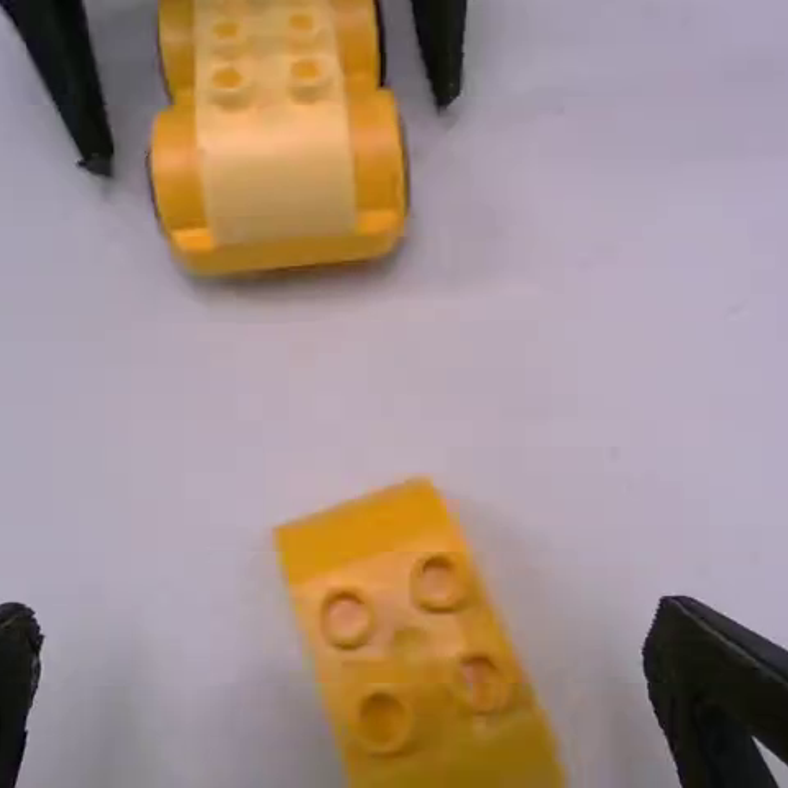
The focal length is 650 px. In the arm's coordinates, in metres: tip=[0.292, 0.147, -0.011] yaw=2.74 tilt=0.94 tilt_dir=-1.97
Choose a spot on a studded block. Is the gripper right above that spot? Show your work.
Studded block: pixel (416, 659)
Spot straight below the gripper: (349, 645)
Gap right in the image: about 0.011 m
Gap up in the image: about -0.002 m
Image right, in the arm's axes = (cos(yaw), sin(yaw)) = (cos(2.74), sin(2.74)) = (-0.920, 0.391)
Image up, in the arm's axes = (-sin(yaw), cos(yaw)) = (-0.391, -0.920)
Move = gap right * image right + gap up * image up = 0.011 * (-0.920, 0.391) + (-0.002) * (-0.391, -0.920) = (-0.009, 0.006) m
Target = tip + move = (0.292, 0.147) + (-0.009, 0.006) = (0.283, 0.153) m
Distance to move = sqrt((-0.009)^2 + 0.006^2) = 0.011 m
Lined up (within 0.02 m)? 0.011 < 0.02, so yes
